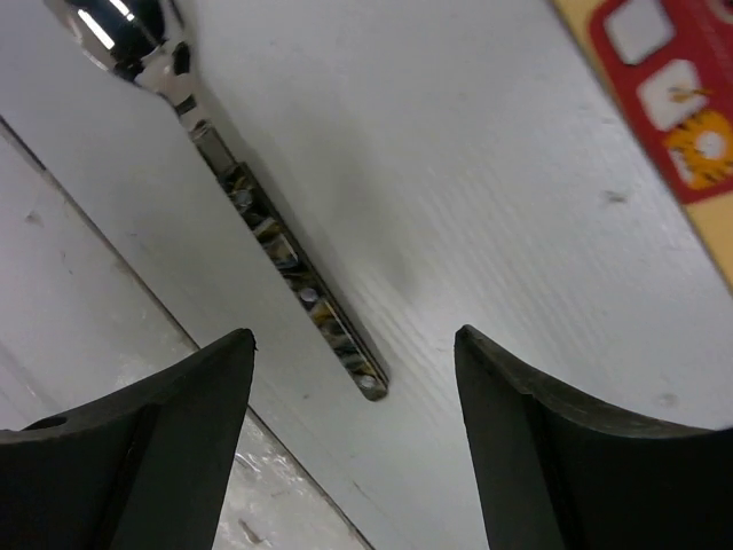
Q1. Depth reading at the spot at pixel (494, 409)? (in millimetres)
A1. 102

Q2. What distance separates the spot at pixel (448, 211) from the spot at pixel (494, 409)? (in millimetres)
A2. 92

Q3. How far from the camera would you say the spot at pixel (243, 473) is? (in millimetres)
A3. 234

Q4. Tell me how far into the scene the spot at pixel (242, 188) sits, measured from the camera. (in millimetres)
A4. 178

